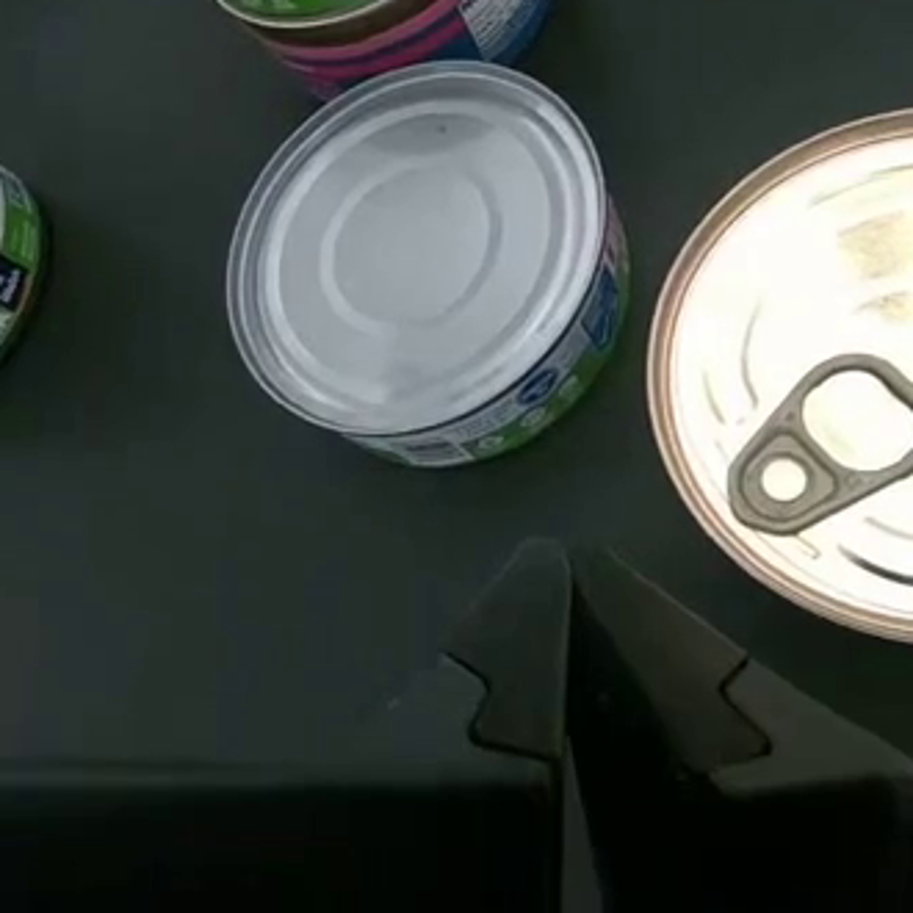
Q1. Would you say the salmon tin at pixel (430, 258) is wider than 100 millimeters? Reply YES or NO.
A1. NO.

Q2. Find the distance between the salmon tin at pixel (430, 258) and the camera. A rough figure will do.
A2. ~182 millimeters.

